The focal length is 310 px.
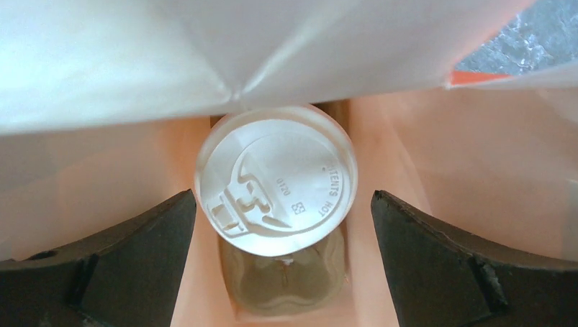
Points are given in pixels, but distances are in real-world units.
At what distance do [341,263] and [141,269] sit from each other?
21.4 centimetres

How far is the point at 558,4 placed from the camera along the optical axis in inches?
10.55

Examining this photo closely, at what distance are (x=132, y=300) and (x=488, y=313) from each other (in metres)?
0.090

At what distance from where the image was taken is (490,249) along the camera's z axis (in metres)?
0.079

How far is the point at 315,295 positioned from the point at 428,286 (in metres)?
0.213

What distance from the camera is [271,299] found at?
0.286 meters

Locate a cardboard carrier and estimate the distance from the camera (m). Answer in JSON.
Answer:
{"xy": [285, 276], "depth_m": 0.291}

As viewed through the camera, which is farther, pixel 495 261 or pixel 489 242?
pixel 489 242

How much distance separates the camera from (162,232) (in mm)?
109

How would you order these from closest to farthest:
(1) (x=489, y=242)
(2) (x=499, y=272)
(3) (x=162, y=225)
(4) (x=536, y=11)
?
(2) (x=499, y=272)
(1) (x=489, y=242)
(3) (x=162, y=225)
(4) (x=536, y=11)

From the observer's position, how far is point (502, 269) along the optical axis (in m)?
0.061

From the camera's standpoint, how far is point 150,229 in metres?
0.099

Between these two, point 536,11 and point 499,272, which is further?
point 536,11

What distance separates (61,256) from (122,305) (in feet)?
0.073

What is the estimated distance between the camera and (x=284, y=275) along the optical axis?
0.291m

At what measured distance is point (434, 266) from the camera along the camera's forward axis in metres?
0.088

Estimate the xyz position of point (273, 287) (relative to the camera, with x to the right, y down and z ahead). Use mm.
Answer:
(-15, 115, 288)

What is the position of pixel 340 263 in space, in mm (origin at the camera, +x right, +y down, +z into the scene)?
(46, 89, 279)
